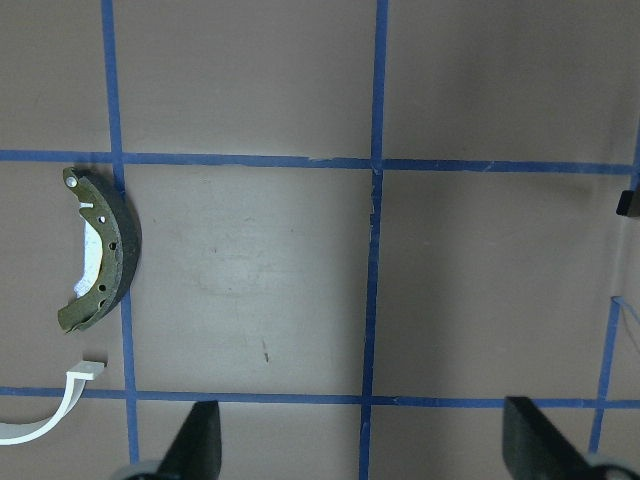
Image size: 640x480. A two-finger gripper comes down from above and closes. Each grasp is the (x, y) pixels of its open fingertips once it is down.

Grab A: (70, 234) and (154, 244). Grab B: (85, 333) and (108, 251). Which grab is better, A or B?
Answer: A

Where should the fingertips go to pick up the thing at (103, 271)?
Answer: [[76, 248], [148, 257]]

